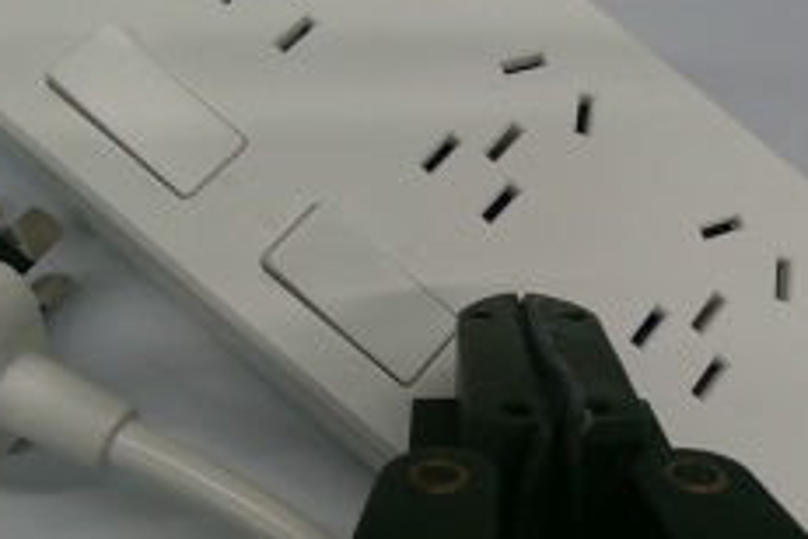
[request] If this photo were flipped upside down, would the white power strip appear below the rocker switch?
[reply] yes
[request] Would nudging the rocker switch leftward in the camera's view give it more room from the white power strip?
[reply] yes
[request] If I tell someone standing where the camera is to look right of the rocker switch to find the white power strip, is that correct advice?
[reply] yes
